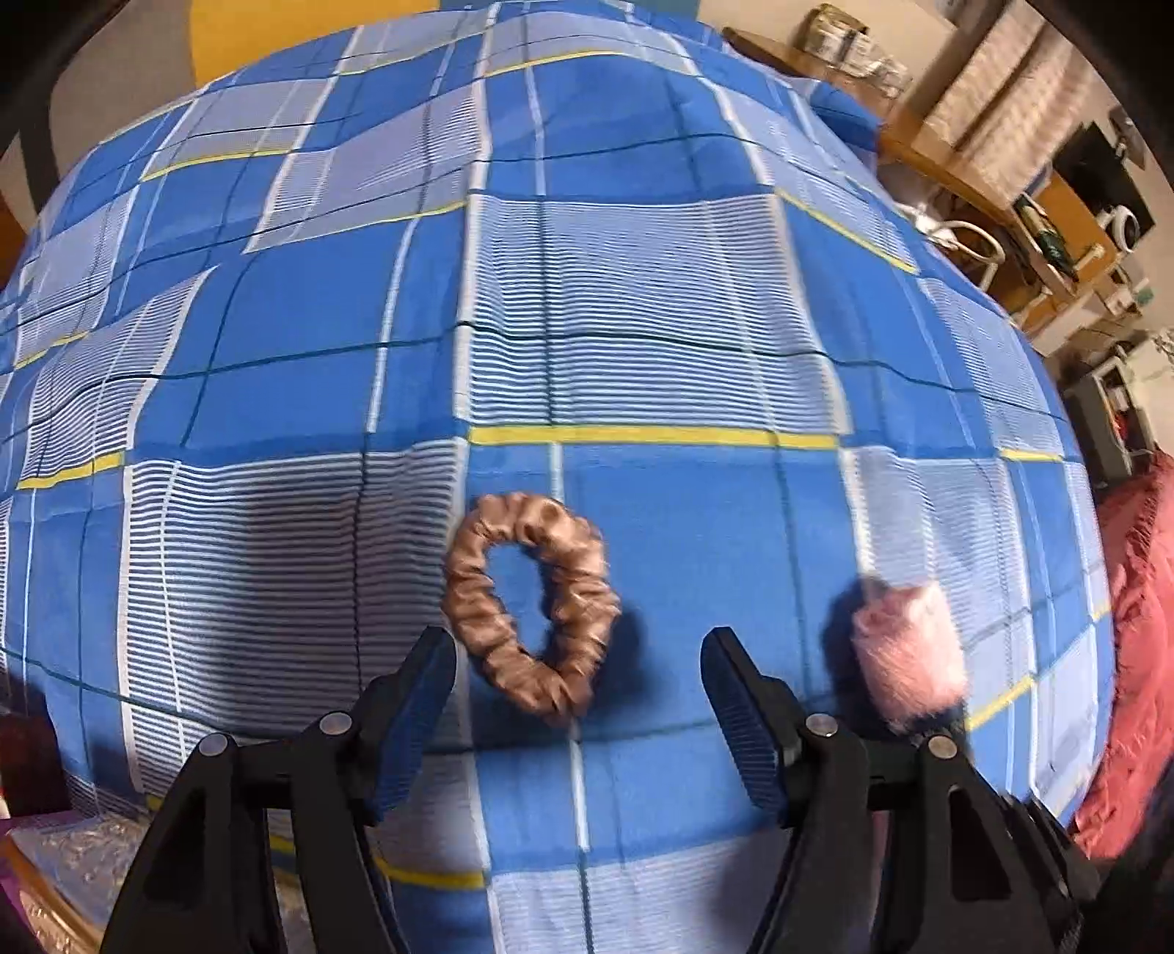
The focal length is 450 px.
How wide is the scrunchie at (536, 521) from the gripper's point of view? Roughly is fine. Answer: ~5 centimeters
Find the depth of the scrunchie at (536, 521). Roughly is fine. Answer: ~14 centimeters
